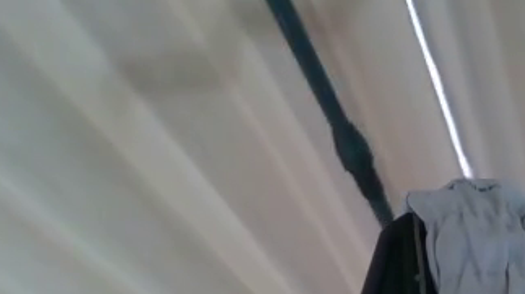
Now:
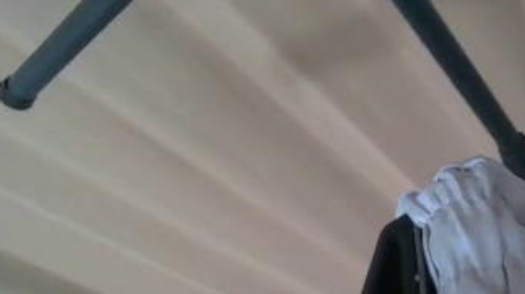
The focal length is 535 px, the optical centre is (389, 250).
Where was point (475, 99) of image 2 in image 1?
[321, 83]
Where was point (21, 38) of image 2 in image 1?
out of view
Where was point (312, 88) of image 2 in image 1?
[145, 109]
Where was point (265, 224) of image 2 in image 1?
[70, 261]
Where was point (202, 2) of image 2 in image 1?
[36, 4]
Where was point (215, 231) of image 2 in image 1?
[4, 268]
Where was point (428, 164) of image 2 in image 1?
[254, 199]
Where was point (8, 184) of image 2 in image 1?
out of view
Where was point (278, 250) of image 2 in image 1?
out of view
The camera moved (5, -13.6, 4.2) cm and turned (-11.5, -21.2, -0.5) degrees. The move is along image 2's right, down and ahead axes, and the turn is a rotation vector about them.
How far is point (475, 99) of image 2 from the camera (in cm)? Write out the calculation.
Same point in image 1: (321, 83)
Lens distortion: small
Corrected for the turn = (321, 83) rotated by (11.5, 21.2, 0.5) degrees = (528, -51)
Disparity in y = -51 − 99 = -150 px
Pixels from centre = -51 − 250 = -301 px
Depth = (focal length × move down − pixels from centre × move ahead) / disparity = (535 × (-13.6) − (-301) × 4.2) / (-150) = (-7276 − (-1264.2)) / (-150) = -6011.8 / (-150) = 40.1 cm
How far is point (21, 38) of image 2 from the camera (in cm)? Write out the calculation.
Same point in image 1: out of view, so can't triangulate
Depth ≈ 66.7 cm
